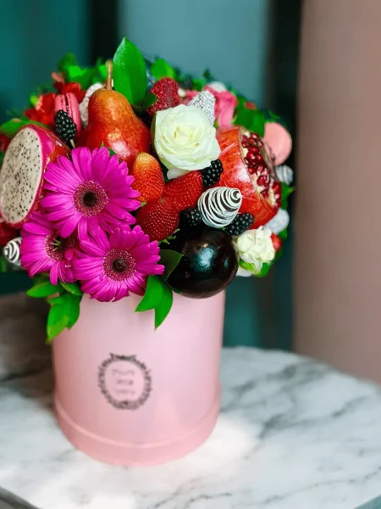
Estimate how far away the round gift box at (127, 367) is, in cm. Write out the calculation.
Edges: (54, 378), (219, 378)
Real size ≈ 19.9 cm
Size in pixels = 219 − 54 = 165 px
Focal length ≈ 630 px
Distance from the camera = focal length × real size ÷ size in pixels = 630 × 19.9 ÷ 165 = 76.0 cm
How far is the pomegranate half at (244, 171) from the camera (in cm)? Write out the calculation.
Edges: (225, 129), (261, 226)
Real size ≈ 11.5 cm
Size in pixels = √((261 − 225)² + (226 − 129)²) = 103 px
Distance from the camera = focal length × real size ÷ size in pixels = 630 × 11.5 ÷ 103 = 70.3 cm
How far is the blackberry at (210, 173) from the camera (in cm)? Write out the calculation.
Edges: (202, 182), (222, 165)
Real size ≈ 2.8 cm
Size in pixels = √((222 − 202)² + (182 − 165)²) = 26 px
Distance from the camera = focal length × real size ÷ size in pixels = 630 × 2.8 ÷ 26 = 67.8 cm
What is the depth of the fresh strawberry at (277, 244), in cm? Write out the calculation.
Edges: (272, 233), (277, 252)
Real size ≈ 2.4 cm
Size in pixels = √((277 − 272)² + (252 − 233)²) = 20 px
Distance from the camera = focal length × real size ÷ size in pixels = 630 × 2.4 ÷ 20 = 75.6 cm
